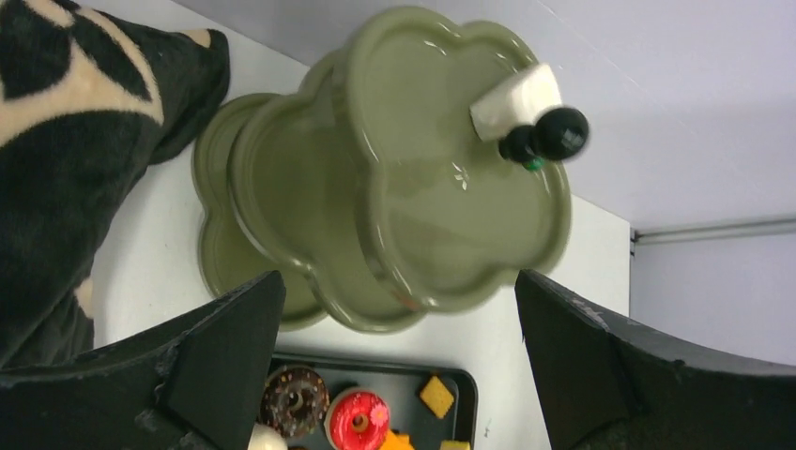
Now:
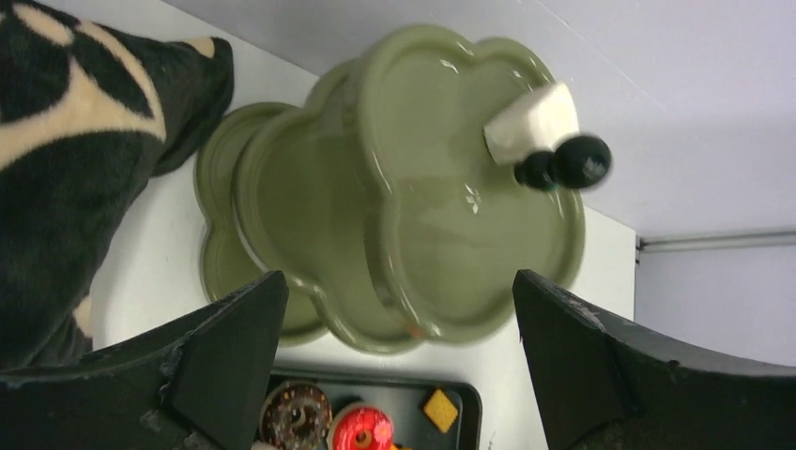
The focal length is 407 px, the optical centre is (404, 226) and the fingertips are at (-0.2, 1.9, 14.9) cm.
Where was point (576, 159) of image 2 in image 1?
[555, 131]
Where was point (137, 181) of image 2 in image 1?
[136, 164]
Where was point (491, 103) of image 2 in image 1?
[477, 84]
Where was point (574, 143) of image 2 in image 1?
[553, 115]
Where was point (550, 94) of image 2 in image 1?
[533, 73]
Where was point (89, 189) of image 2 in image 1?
[90, 166]
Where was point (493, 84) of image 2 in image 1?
[478, 66]
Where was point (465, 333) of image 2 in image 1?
[458, 302]
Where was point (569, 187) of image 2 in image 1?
[551, 159]
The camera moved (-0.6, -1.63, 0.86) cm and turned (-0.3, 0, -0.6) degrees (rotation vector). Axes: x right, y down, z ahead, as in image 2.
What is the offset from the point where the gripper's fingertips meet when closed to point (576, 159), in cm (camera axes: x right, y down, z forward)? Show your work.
Match in image 1: (555, 131)
Lens distortion: small
Without the rotation = (555, 131) rotated by (0.3, 0, 0.6) degrees = (556, 130)
Parallax in y = 130 - 159 = -29 px
Pixels from centre = 130 - 226 = -96 px
Depth = (focal length × move down - pixels from centre × move ahead) / parallax = (407 × (-1.63) - (-96) × 0.86) / (-29) = (-663.41 - (-82.56)) / (-29) = -580.85 / (-29) = 20.0 cm
Right of the camera = (x - centre x) × depth / focal length = (576 - 404) × 20.0 / 407 = 8.5 cm
Down from the camera = (y - centre y) × depth / focal length = (159 - 226) × 20.0 / 407 = -3.3 cm
Offset = (right, down, depth) - fingertips = (8.5, -3.3, 20.0) - (-0.2, 1.9, 14.9) = (8.7, -5.2, 5.1) cm
Between the fingers? no
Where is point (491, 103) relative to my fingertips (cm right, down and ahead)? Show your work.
Match in image 1: (477, 84)
Lens distortion: small
Without the rotation = (477, 84) rotated by (0.3, 0, 0.6) degrees = (479, 82)
Parallax in y = 82 - 103 = -21 px
Pixels from centre = 82 - 226 = -144 px
Depth = (focal length × move down - pixels from centre × move ahead) / parallax = (407 × (-1.63) - (-144) × 0.86) / (-21) = (-663.41 - (-123.84)) / (-21) = -539.57 / (-21) = 25.7 cm
Right of the camera = (x - centre x) × depth / focal length = (491 - 404) × 25.7 / 407 = 5.5 cm
Down from the camera = (y - centre y) × depth / focal length = (103 - 226) × 25.7 / 407 = -7.8 cm
Offset = (right, down, depth) - fingertips = (5.5, -7.8, 25.7) - (-0.2, 1.9, 14.9) = (5.7, -9.7, 10.8) cm
Between the fingers? no
